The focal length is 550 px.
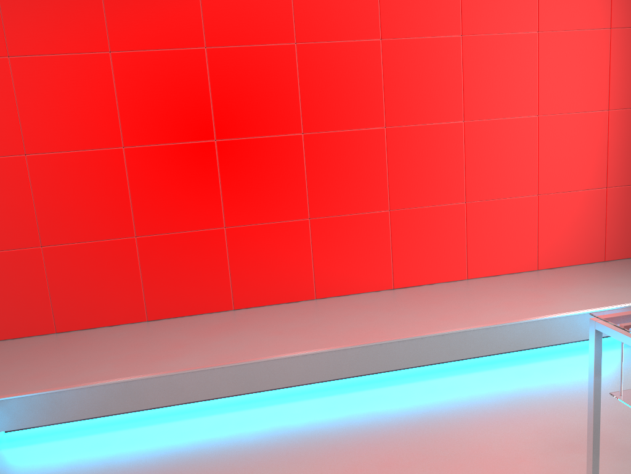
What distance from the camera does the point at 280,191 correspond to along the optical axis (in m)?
3.20

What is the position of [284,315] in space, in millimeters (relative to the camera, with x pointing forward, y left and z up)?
(3107, 173, -443)

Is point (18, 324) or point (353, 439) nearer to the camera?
point (353, 439)

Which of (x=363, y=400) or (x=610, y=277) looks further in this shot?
(x=610, y=277)

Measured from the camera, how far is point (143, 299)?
124 inches

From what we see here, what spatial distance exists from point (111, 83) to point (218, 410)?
70.3 inches

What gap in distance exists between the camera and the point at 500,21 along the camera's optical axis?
3.28m

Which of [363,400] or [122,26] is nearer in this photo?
[363,400]

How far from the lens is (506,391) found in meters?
2.56

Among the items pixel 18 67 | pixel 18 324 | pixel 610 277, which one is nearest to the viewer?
pixel 18 67

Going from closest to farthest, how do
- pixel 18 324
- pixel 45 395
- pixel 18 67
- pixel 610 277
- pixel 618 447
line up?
pixel 618 447 < pixel 45 395 < pixel 18 67 < pixel 18 324 < pixel 610 277

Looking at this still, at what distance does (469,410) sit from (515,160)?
1716 mm

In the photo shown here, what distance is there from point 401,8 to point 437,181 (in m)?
1.03

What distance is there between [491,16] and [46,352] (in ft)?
10.2

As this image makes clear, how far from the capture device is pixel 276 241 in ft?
10.6

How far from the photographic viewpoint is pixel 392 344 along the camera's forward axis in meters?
2.62

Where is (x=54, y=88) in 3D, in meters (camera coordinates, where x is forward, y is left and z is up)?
(2.87, 1.37, 0.78)

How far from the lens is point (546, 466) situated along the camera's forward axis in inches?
78.2

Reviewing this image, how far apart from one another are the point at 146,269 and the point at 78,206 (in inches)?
19.8

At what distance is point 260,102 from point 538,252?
6.69 feet

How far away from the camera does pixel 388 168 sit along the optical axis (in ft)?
10.8

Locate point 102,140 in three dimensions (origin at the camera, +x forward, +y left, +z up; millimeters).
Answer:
(2961, 1154, 523)

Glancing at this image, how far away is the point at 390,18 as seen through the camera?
3146mm
